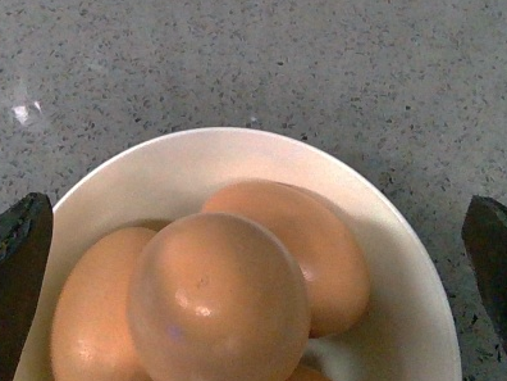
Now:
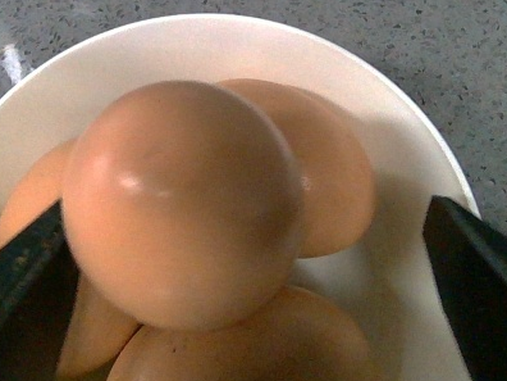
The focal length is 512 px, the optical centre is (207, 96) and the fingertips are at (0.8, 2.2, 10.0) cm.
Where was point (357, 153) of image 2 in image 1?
[352, 250]
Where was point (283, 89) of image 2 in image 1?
[287, 190]
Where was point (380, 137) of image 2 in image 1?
[372, 236]
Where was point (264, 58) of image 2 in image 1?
[272, 163]
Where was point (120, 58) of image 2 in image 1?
[154, 165]
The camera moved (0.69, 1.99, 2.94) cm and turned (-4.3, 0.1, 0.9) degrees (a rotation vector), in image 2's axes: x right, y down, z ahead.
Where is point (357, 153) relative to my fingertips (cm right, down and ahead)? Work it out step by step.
In image 1: (352, 250)
Lens distortion: small
Corrected for the turn = (352, 250) rotated by (4.3, -0.1, -0.9) degrees = (350, 207)
Parallax in y = 207 − 153 = 54 px
Pixels from centre = 207 − 96 = 111 px
Depth = (focal length × move down − pixels from centre × move ahead) / parallax = (512 × 1.99 − 111 × 2.94) / 54 = (1018.88 − 326.34) / 54 = 692.54 / 54 = 12.8 cm
Right of the camera = (x − centre x) × depth / focal length = (357 − 207) × 12.8 / 512 = 3.8 cm
Down from the camera = (y − centre y) × depth / focal length = (153 − 96) × 12.8 / 512 = 1.4 cm
From the fingertips = (right, down, depth) − fingertips = (3.8, 1.4, 12.8) − (0.8, 2.2, 10.0) = (3.0, -0.8, 2.8) cm
Between the fingers? no
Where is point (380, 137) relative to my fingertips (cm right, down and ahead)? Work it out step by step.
In image 1: (372, 236)
Lens distortion: small
Corrected for the turn = (372, 236) rotated by (4.3, -0.1, -0.9) degrees = (370, 193)
Parallax in y = 193 − 137 = 56 px
Pixels from centre = 193 − 96 = 97 px
Depth = (focal length × move down − pixels from centre × move ahead) / parallax = (512 × 1.99 − 97 × 2.94) / 56 = (1018.88 − 285.18) / 56 = 733.7 / 56 = 13.1 cm
Right of the camera = (x − centre x) × depth / focal length = (380 − 207) × 13.1 / 512 = 4.4 cm
Down from the camera = (y − centre y) × depth / focal length = (137 − 96) × 13.1 / 512 = 1.0 cm
From the fingertips = (right, down, depth) − fingertips = (4.4, 1.0, 13.1) − (0.8, 2.2, 10.0) = (3.6, -1.2, 3.1) cm
Between the fingers? no
